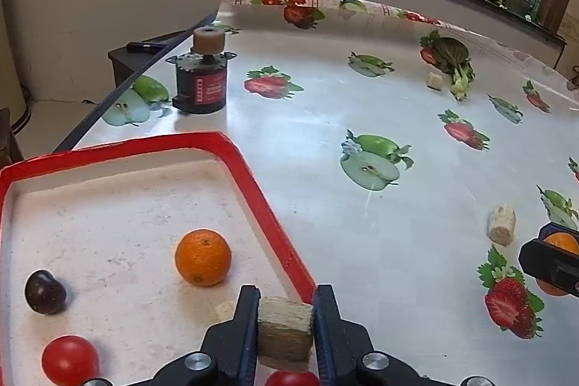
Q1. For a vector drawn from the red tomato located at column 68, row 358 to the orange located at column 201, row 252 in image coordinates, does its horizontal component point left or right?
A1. right

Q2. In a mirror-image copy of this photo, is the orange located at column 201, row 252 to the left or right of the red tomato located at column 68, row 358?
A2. left

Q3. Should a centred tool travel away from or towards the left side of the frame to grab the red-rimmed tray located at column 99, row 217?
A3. towards

